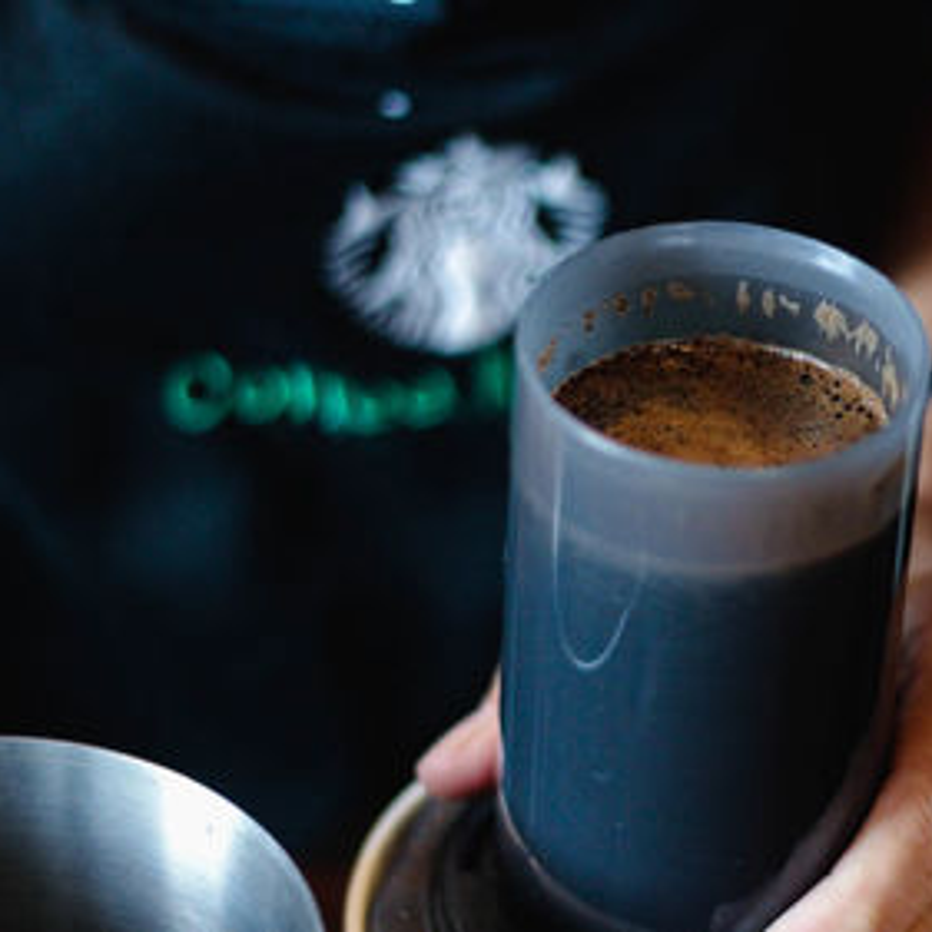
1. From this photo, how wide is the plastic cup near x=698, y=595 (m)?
0.062
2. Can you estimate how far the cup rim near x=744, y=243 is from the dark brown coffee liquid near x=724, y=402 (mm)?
27
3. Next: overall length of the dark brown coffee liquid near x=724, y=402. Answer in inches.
2.2
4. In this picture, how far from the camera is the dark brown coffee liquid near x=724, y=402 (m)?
0.459
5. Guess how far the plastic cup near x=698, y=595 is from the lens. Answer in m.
0.420
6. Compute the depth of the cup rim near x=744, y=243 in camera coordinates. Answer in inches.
18.0
